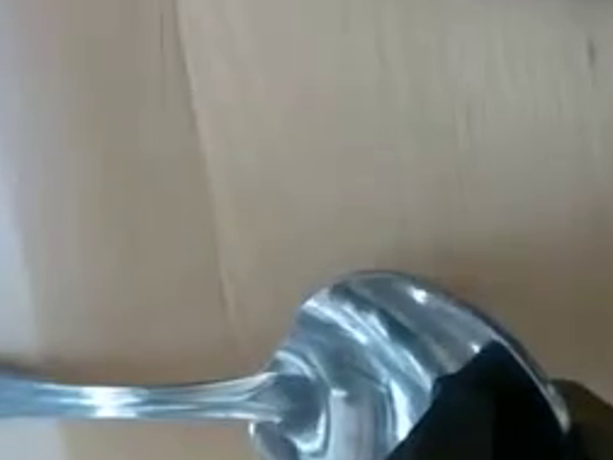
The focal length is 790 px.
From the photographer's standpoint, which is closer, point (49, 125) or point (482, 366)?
point (482, 366)

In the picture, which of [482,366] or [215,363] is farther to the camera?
[215,363]

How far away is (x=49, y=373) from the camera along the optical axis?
16.5 centimetres

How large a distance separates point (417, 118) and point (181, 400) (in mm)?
68

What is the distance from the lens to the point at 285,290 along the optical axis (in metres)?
0.135

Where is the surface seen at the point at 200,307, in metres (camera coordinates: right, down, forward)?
(-0.018, 0.014, 0.144)

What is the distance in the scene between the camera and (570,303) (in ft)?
0.363

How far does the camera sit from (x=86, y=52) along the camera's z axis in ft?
0.487

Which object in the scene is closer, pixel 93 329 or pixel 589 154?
pixel 589 154

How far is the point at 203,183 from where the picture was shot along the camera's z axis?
140 mm

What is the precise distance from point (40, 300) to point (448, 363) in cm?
9.0

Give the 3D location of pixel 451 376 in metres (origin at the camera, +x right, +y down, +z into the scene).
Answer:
(0.020, 0.020, 0.108)

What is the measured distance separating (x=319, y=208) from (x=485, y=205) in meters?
0.028

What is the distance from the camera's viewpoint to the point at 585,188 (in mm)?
108

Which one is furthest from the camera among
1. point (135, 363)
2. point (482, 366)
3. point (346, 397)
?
point (135, 363)

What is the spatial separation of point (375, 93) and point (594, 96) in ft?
0.109

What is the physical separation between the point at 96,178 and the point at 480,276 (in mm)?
75

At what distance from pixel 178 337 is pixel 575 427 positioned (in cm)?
8.3

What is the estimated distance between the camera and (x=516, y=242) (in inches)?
4.47

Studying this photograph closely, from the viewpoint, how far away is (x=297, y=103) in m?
0.129

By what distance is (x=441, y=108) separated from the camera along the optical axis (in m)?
0.117

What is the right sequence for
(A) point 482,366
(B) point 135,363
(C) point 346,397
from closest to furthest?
(A) point 482,366, (C) point 346,397, (B) point 135,363

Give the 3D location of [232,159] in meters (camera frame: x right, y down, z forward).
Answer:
(-0.012, -0.012, 0.136)
